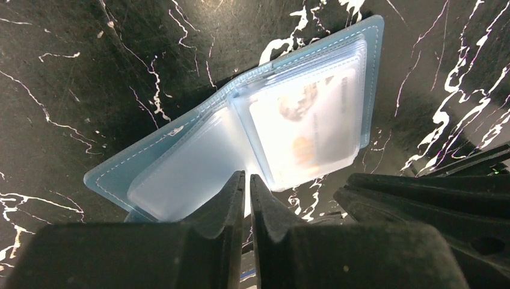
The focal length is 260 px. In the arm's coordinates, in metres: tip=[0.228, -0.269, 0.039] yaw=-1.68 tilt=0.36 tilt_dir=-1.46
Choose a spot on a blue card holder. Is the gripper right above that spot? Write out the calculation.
Blue card holder: at (197, 167)
Going straight down, the gripper lands at: (241, 167)
Error right in the image ≈ -0.025 m
Error up in the image ≈ 0.015 m
Image right, in the arm's axes = (cos(yaw), sin(yaw)) = (cos(-1.68), sin(-1.68)) = (-0.109, -0.994)
Image up, in the arm's axes = (-sin(yaw), cos(yaw)) = (0.994, -0.109)
Move = error right · image right + error up · image up = -0.025 · (-0.109, -0.994) + 0.015 · (0.994, -0.109) = (0.018, 0.023) m
Target = tip + move = (0.228, -0.269) + (0.018, 0.023) = (0.246, -0.246) m
Distance to move = √(0.018² + 0.023²) = 0.029 m
Lined up (within 0.02 m)? 0.029 ≥ 0.02, so no
